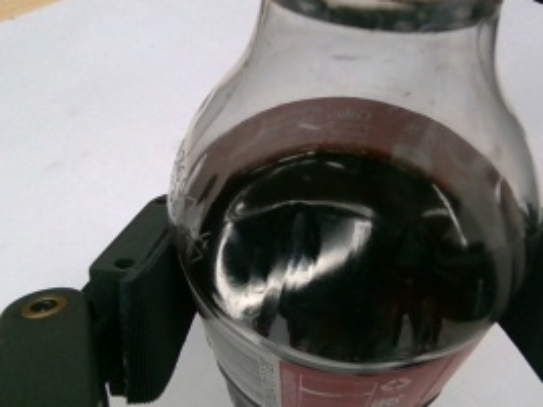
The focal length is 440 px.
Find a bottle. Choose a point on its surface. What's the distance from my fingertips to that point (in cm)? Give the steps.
Where the fingertips would meet: at (348, 240), depth ~ 11.2 cm
Bottle: at (353, 209), depth ~ 6.9 cm
Forward = object depth - fingertip depth = 6.9 - 11.2 = -4.3 cm
Right of the fingertips ~ -0.3 cm
Down from the fingertips ~ -0.7 cm
Total distance = sqrt(forward**2 + right**2 + down**2) = sqrt((-4.3)**2 + (-0.3)**2 + (-0.7)**2) = 4.4 cm
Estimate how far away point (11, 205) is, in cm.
24.7
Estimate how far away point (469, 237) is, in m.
0.07
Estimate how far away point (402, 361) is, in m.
0.07
